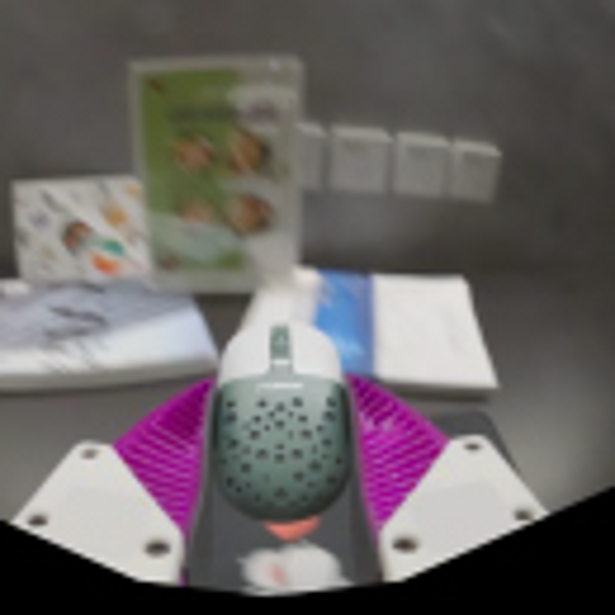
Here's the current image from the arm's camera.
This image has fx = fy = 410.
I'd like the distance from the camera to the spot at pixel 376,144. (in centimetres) That's 57.2 centimetres.
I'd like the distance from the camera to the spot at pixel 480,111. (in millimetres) Estimated at 573 millimetres.
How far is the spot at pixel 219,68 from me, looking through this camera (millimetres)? About 423 millimetres.
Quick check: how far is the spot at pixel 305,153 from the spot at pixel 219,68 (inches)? Looks like 7.3 inches.
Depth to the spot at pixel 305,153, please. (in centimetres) About 56.7 centimetres.
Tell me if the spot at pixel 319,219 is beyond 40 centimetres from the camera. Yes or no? Yes
